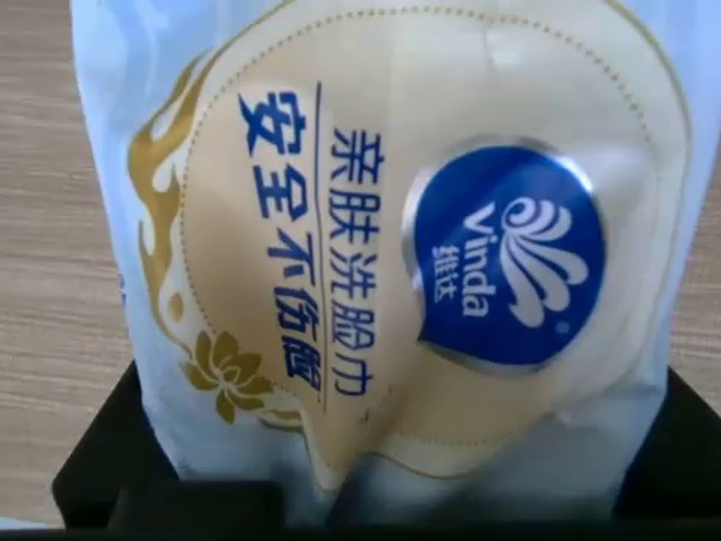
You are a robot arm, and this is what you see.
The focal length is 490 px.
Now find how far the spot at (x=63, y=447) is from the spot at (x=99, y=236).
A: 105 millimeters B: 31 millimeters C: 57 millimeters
A

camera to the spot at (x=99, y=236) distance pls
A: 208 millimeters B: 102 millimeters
A

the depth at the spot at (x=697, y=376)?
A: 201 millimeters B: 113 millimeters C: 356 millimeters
A

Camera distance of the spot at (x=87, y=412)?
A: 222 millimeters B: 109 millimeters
A

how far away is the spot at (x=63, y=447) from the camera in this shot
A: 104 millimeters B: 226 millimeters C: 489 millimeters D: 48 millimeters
B

